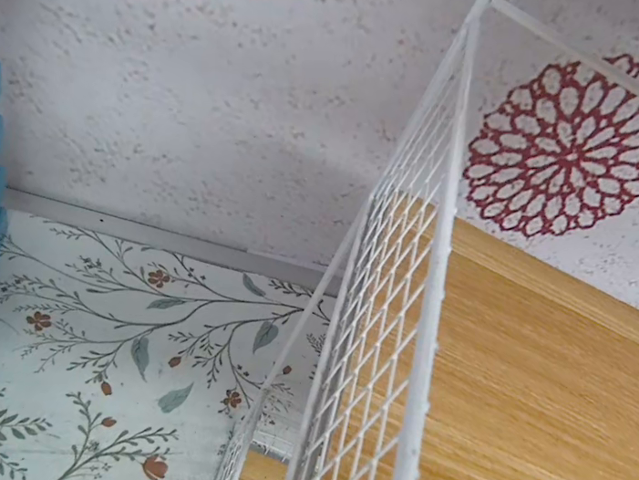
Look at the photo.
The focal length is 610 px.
If I drew a straight line from the point at (326, 18) to the point at (123, 331), how long would it be? Use inches.
roughly 10 inches
At what distance from the camera does the point at (158, 140) appear? Use inches.
19 inches, roughly.
please estimate depth for the point at (170, 323)
Use inches.
Roughly 18 inches from the viewpoint.
How far off is the point at (531, 95) from whoever took this picture? Use inches.
Estimated at 18 inches.
quick check: the point at (313, 140) or the point at (326, 18) closer to cam?
Should be the point at (326, 18).
camera to the point at (185, 456) distance pls
Use inches.
Maybe 16 inches.
